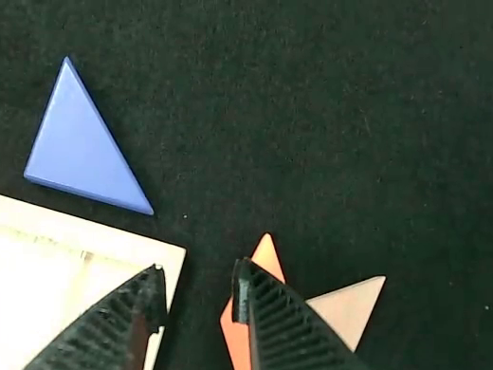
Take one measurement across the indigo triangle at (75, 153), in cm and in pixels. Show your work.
Actual size ≈ 3.3 cm
Edges: (30, 179), (111, 134)
Apparent size = √((111 - 30)² + (179 - 134)²) = 93 px
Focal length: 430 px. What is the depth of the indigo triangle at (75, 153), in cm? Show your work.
Distance = focal length · actual size / apparent size = 430 · 3.3 / 93 = 15.3 cm
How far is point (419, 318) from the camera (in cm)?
15.4
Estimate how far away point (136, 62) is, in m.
0.167
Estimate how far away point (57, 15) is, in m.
0.170
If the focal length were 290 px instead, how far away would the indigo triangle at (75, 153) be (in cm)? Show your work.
Distance = focal length · actual size / apparent size = 290 · 3.3 / 93 = 10.3 cm
